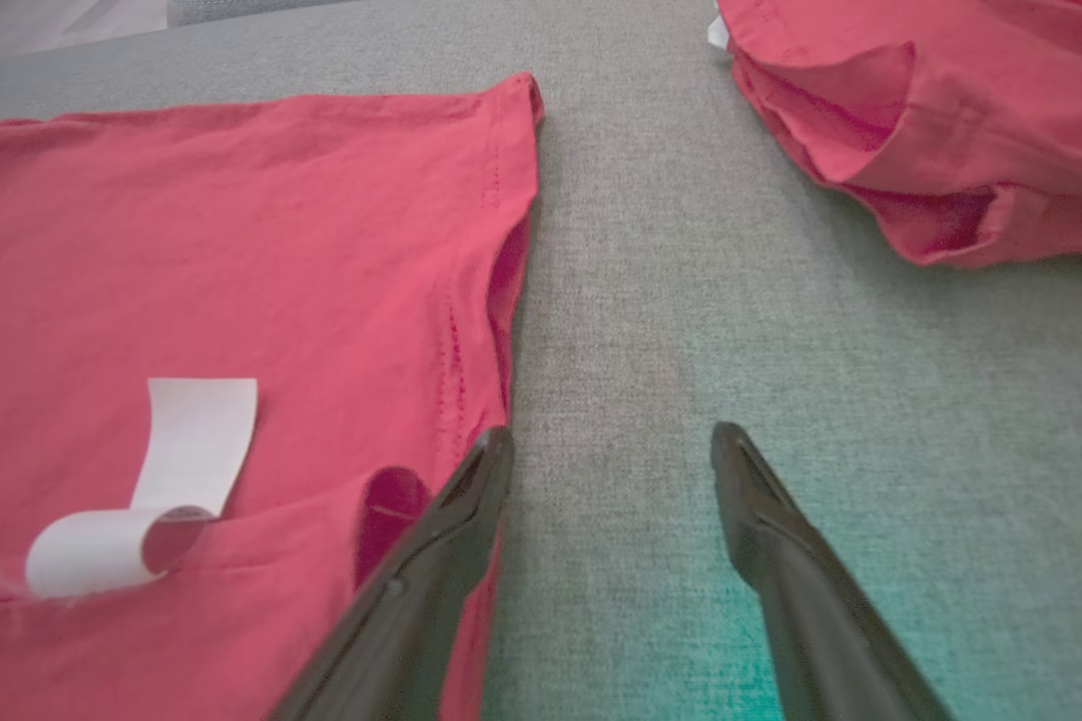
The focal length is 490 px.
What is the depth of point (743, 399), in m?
0.118
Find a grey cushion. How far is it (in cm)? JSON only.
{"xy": [992, 412], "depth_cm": 11.6}
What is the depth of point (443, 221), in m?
0.145
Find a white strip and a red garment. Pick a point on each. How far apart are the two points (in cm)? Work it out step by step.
White strip: pixel (88, 549), depth ≈ 8.6 cm
Red garment: pixel (271, 241), depth ≈ 14.3 cm
Offset across the image ≈ 7.4 cm
Depth offset = 14.3 − 8.6 = 5.7 cm
Straight-line distance = √(offset across the image² + depth offset²) = √(7.4² + 5.7²) = 9.3 cm
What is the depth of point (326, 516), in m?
0.097
